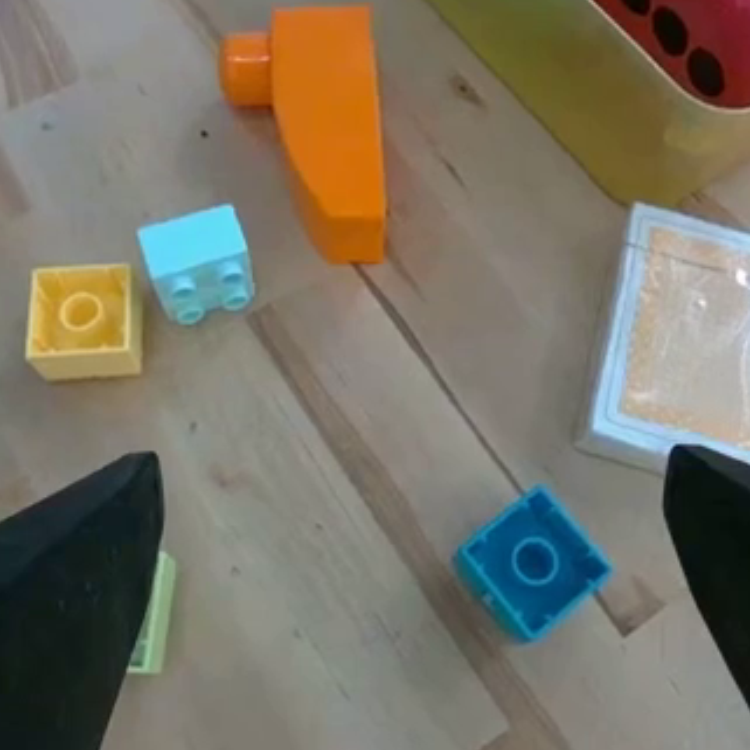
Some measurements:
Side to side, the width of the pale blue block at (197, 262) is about 1.2 inches.
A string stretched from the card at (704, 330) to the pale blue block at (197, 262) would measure 6.5 inches.
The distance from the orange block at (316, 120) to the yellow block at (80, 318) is 4.1 inches.
